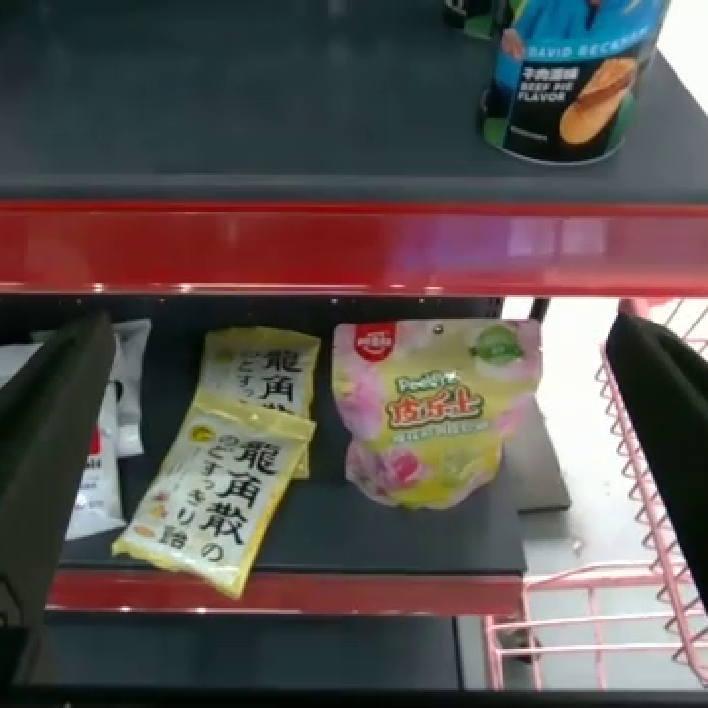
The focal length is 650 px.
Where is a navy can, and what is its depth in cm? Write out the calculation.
Location: (575, 52)
Edge pixels: (497, 62), (638, 87)
Span in the image = sqrt((638 - 497)^2 + (87 - 62)^2) = 143 px
Real span ≈ 5.8 cm
Distance from the camera = focal length * real span / span in the image = 650 * 5.8 / 143 = 26.4 cm
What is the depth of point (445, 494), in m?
0.66
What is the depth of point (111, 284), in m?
0.28
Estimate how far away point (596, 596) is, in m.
1.13
